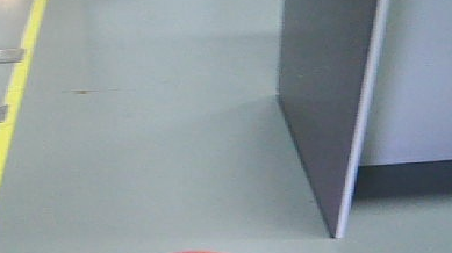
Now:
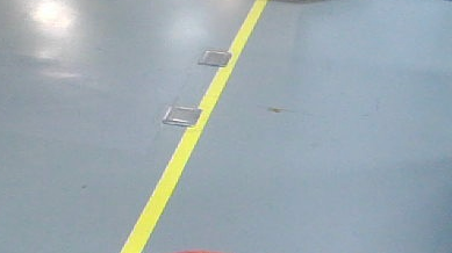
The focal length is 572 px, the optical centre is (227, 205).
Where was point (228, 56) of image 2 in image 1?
[21, 51]
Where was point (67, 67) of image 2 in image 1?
out of view
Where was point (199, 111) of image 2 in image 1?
[6, 107]
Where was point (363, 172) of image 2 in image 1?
[175, 129]
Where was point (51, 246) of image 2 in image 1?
out of view
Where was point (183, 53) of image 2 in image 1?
out of view
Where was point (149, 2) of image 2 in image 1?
out of view
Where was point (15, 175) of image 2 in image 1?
out of view
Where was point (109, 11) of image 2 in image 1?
out of view
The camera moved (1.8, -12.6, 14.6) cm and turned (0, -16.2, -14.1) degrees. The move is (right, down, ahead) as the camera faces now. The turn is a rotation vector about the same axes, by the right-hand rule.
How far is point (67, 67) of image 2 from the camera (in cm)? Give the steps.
In image 1: out of view, so can't triangulate
Depth ≈ 235.2 cm
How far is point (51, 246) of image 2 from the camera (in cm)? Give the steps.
In image 1: out of view, so can't triangulate
Depth ≈ 159.4 cm
